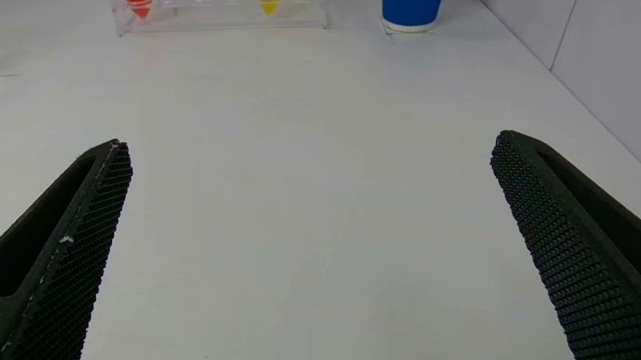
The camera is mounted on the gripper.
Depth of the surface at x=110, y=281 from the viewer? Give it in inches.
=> Approx. 10.0 inches.
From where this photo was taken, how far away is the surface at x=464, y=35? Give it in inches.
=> Approx. 20.5 inches.
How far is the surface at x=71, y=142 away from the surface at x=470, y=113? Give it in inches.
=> Approx. 12.5 inches.
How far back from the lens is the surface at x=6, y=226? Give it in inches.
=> Approx. 11.1 inches.
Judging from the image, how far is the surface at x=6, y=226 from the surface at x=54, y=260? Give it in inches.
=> Approx. 9.8 inches.
